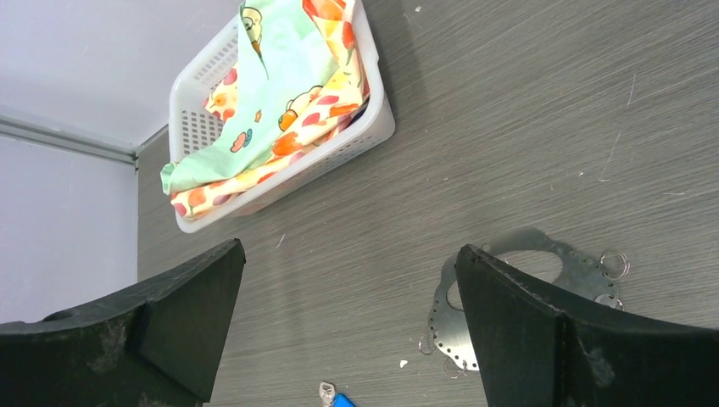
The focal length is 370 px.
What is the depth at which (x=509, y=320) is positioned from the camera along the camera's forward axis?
0.325ft

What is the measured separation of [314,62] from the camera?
1.353 ft

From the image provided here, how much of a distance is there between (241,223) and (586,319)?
0.56m

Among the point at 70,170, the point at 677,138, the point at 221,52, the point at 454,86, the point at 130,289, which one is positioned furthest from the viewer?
the point at 70,170

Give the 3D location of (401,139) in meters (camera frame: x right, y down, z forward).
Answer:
(0.055, -0.082, 0.438)

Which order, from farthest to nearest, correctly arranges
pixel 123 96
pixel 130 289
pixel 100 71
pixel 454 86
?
pixel 123 96 → pixel 100 71 → pixel 454 86 → pixel 130 289

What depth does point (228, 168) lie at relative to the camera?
445 mm

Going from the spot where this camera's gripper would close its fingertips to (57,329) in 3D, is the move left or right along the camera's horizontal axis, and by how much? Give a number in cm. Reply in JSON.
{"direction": "left", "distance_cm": 4.8}

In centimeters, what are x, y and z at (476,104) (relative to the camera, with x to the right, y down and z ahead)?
(13.0, -11.1, 39.2)

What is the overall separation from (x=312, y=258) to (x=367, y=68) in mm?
253

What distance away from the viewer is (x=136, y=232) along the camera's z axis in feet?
2.60

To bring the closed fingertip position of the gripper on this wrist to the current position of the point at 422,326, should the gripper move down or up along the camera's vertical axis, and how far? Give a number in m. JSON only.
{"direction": "down", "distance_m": 0.108}

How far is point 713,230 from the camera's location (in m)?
0.27

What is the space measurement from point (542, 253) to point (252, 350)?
0.41 metres

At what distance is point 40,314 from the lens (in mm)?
682

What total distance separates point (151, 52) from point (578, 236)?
691mm

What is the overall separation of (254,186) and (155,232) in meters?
0.44

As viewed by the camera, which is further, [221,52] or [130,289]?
[221,52]

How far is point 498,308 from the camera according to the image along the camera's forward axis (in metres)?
0.11

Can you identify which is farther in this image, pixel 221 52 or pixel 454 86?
pixel 221 52

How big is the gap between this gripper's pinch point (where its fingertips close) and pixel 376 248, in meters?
0.29

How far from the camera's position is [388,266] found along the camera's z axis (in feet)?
1.38

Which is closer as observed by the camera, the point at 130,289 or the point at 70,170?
the point at 130,289

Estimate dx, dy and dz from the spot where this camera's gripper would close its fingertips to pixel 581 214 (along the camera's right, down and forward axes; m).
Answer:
(0.202, -0.013, 0.171)

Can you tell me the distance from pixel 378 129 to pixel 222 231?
0.35 metres

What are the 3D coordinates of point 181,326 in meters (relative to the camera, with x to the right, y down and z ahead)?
(-0.047, 0.032, 0.098)

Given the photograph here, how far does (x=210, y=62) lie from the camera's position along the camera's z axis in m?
0.55
